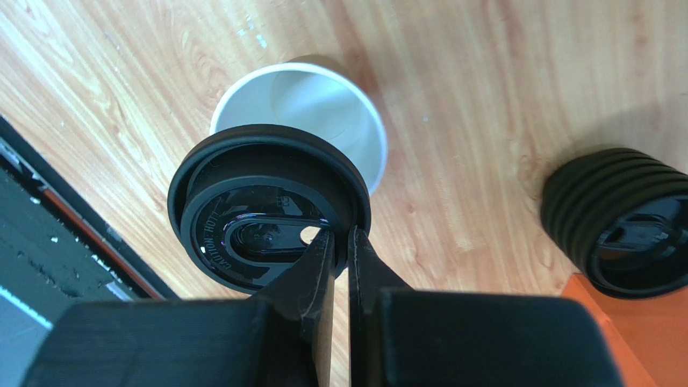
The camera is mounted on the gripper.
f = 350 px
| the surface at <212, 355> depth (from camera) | 3.1 cm |
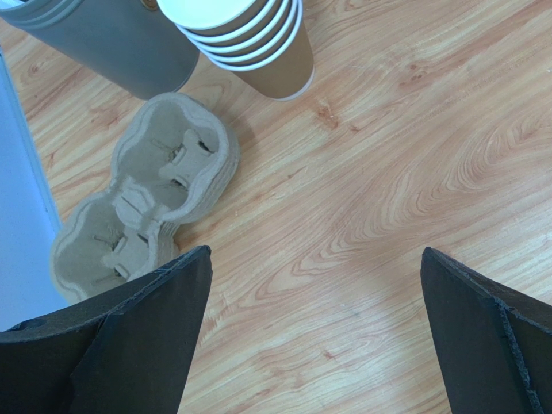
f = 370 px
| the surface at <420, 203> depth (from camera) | 31.8 cm |
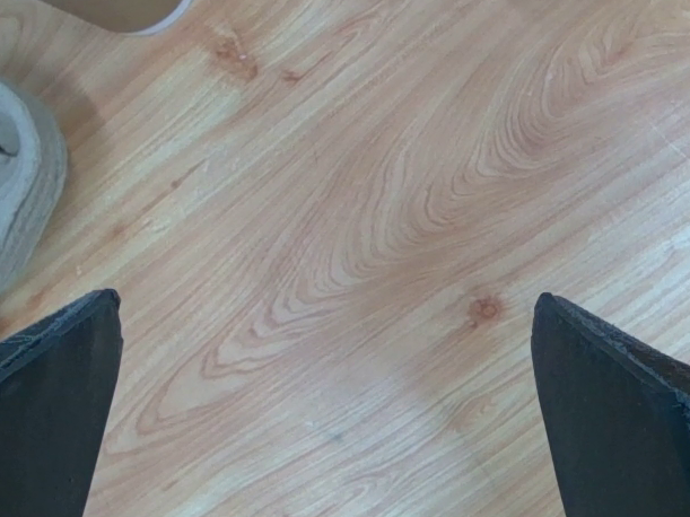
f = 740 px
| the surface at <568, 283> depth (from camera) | 32.5 cm |
